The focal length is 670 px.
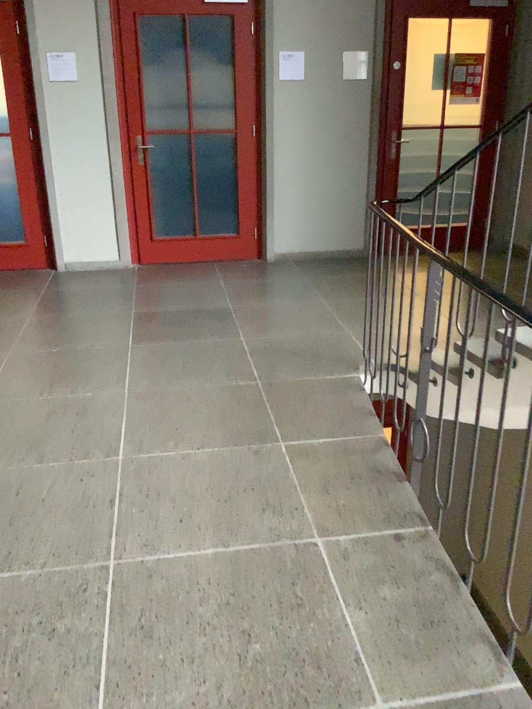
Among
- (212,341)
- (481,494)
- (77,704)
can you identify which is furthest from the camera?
(212,341)

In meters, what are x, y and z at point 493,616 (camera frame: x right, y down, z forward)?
(0.64, 0.73, 1.86)

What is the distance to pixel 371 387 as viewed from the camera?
3.23 meters

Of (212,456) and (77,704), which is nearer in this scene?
(77,704)

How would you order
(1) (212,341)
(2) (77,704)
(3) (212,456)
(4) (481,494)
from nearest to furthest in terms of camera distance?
1. (2) (77,704)
2. (4) (481,494)
3. (3) (212,456)
4. (1) (212,341)

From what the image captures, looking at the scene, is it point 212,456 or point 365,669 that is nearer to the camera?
point 365,669

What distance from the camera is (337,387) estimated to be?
3441 millimetres

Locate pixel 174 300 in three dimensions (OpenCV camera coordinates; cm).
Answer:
(-67, -40, 488)

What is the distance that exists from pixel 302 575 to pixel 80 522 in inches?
32.4

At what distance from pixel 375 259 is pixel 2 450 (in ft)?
6.17

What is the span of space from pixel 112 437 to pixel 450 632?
5.43ft

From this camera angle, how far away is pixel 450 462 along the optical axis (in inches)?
85.5

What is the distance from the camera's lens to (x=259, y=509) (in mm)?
2446

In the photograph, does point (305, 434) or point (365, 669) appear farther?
point (305, 434)

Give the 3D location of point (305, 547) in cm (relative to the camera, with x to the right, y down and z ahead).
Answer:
(13, 65, 224)

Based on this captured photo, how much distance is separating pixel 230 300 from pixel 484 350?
3075mm

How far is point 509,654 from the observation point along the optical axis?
69.8 inches

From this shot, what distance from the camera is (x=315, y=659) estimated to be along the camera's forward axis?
1.79 m

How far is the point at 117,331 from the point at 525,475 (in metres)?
3.05

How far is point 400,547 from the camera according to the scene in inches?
87.9

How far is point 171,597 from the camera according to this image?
6.62 ft

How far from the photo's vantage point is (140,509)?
244 centimetres

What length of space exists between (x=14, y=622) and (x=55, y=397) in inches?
61.3
